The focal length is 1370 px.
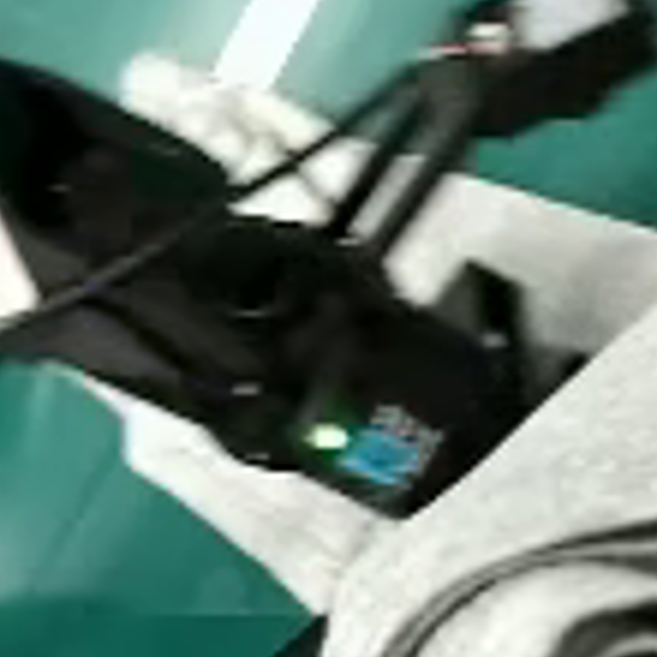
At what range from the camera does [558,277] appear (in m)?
0.464

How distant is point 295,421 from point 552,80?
10.6 cm

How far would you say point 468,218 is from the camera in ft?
1.627

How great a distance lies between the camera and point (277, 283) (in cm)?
35.2

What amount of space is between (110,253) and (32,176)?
2.5 cm

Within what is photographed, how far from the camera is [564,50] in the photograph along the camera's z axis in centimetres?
34.1

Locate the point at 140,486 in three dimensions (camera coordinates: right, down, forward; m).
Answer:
(-0.084, 0.071, 0.609)

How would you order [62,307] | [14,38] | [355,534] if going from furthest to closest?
[14,38]
[355,534]
[62,307]

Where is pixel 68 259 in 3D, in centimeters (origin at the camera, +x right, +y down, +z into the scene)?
(-6.1, -1.6, 32.2)

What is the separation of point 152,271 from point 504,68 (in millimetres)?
100

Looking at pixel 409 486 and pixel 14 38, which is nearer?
pixel 409 486

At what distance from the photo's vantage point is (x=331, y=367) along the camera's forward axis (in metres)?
0.351

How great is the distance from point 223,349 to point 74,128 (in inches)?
2.55

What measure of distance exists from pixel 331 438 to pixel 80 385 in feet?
1.049

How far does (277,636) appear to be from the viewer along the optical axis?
53.5cm

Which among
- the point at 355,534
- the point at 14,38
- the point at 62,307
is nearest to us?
the point at 62,307

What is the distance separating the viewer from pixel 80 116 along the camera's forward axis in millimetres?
336

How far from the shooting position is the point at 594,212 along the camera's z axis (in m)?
0.485

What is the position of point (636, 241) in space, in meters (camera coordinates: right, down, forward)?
(0.100, -0.028, 0.453)

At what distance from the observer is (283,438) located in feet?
1.162

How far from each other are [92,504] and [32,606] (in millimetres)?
62

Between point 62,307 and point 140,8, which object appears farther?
point 140,8

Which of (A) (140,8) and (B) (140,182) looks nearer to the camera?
(B) (140,182)
